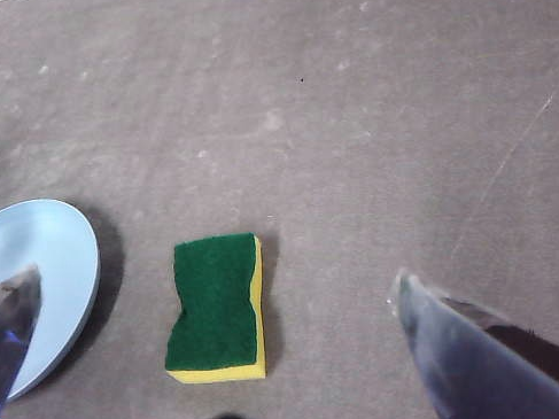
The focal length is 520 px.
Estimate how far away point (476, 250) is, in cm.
35.5
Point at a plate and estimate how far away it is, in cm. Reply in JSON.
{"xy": [57, 238], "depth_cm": 49.8}
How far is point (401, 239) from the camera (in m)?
0.380
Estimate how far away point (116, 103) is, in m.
0.600
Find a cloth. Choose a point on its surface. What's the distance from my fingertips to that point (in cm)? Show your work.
Where the fingertips would meet: at (221, 284), depth ≈ 13.4 cm
Cloth: at (218, 307), depth ≈ 36.7 cm
Forward = object depth - fingertip depth = 36.7 - 13.4 = 23.3 cm
Right of the fingertips ≈ -0.2 cm
Down from the fingertips ≈ 6.1 cm
Straight-line distance = √(forward² + right² + down²) = √(23.3² + (-0.2)² + 6.1²) = 24.1 cm
